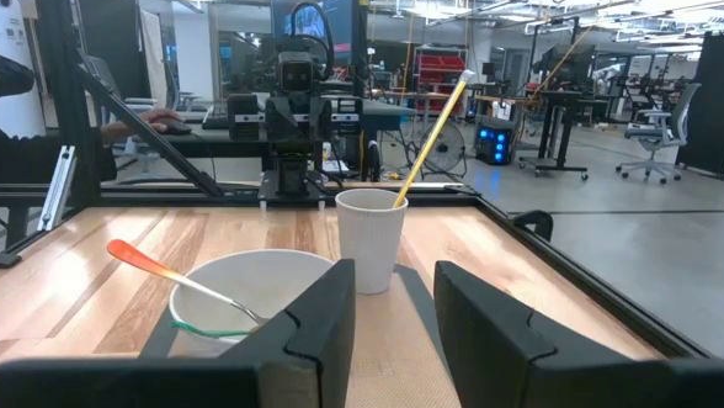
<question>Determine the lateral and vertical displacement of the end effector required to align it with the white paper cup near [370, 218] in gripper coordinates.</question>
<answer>0.1 inches right; 4.1 inches down.</answer>
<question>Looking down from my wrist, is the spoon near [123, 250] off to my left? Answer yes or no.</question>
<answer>Yes.</answer>
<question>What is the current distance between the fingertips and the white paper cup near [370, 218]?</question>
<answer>approx 12.6 inches</answer>
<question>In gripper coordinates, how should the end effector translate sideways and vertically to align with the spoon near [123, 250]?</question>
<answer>8.1 inches left; 3.6 inches down.</answer>
